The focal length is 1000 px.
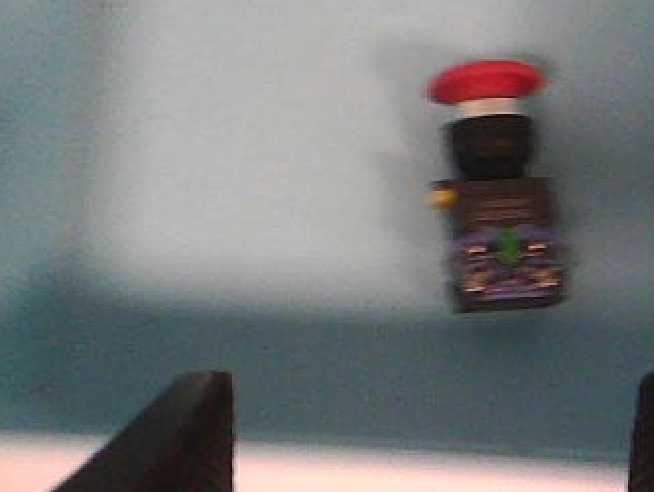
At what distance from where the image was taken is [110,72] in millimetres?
356

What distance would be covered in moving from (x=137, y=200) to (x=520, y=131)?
0.434 ft

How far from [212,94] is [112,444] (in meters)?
0.268

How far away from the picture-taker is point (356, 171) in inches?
13.60

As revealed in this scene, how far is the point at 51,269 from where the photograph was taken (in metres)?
0.338

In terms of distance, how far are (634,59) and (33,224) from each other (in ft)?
0.689

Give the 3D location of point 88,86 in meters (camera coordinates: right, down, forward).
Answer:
(-0.082, -0.055, 0.355)

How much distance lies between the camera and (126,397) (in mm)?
333

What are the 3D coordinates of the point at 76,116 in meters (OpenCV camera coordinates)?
(-0.085, -0.044, 0.352)

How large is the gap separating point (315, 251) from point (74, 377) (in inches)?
3.42

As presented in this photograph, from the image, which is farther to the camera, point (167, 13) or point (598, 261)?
point (167, 13)

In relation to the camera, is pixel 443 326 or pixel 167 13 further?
pixel 167 13

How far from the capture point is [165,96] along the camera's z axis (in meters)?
0.354

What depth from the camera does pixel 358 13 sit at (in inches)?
14.01

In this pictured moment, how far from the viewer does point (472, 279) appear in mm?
300

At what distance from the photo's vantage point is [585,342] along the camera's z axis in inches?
12.93

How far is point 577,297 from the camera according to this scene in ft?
1.088

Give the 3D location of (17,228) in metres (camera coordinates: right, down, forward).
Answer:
(-0.093, -0.006, 0.316)

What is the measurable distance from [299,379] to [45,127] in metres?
0.115

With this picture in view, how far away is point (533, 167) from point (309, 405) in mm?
110
